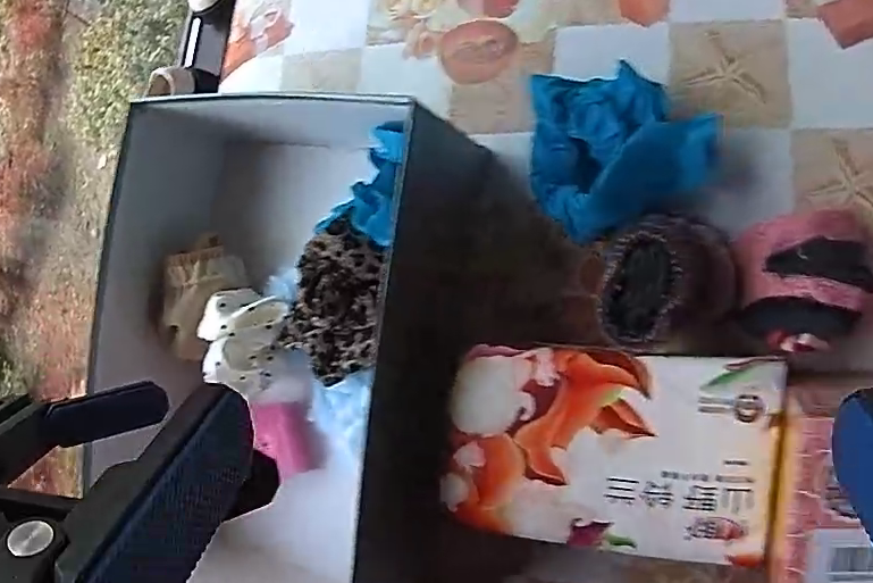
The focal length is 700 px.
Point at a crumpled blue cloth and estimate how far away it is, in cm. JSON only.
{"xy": [610, 151], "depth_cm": 32.9}
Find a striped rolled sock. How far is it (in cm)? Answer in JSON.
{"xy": [662, 274], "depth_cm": 28.9}
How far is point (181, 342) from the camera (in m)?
0.385
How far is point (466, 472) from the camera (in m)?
0.303
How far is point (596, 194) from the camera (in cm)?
31.1
